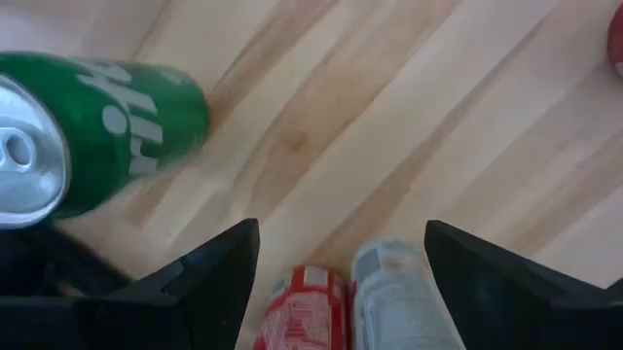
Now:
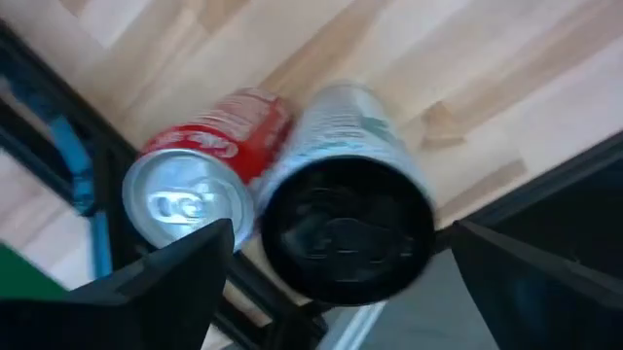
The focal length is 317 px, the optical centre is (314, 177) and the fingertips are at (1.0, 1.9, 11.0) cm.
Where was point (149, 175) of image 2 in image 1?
out of view
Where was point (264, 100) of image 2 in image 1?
[323, 290]
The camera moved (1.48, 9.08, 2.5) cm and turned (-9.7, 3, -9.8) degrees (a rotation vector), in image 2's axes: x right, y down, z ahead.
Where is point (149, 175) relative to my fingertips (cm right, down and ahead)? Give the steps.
Match in image 1: out of view, so can't triangulate
Depth by eye ~ 13.3 cm
Right of the camera = (x - centre x) * depth / focal length = (149 - 314) * 13.3 / 317 = -6.9 cm
Down from the camera = (y - centre y) * depth / focal length = (175 - 177) * 13.3 / 317 = -0.1 cm
From the fingertips = (right, down, depth) - fingertips = (-6.9, -0.1, 13.3) - (1.0, 1.9, 11.0) = (-7.9, -2.0, 2.3) cm
Between the fingers? no
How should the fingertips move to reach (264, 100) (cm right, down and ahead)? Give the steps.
Match in image 1: (323, 290)
Lens distortion: small
With the camera's turn undone = (323, 290) rotated by (9.7, -3, 9.8) degrees = (292, 231)
Shift in y = 231 - 100 = 131 px
Pixels from centre = 231 - 177 = 54 px
Depth = (focal length * move down - pixels from centre * move ahead) / shift = (317 * 9.08 - 54 * 2.5) / 131 = (2878.36 - 135) / 131 = 2743.36 / 131 = 20.9 cm
Right of the camera = (x - centre x) * depth / focal length = (264 - 314) * 20.9 / 317 = -3.3 cm
Down from the camera = (y - centre y) * depth / focal length = (100 - 177) * 20.9 / 317 = -5.1 cm
From the fingertips = (right, down, depth) - fingertips = (-3.3, -5.1, 20.9) - (1.0, 1.9, 11.0) = (-4.3, -7.0, 9.9) cm
Between the fingers? no
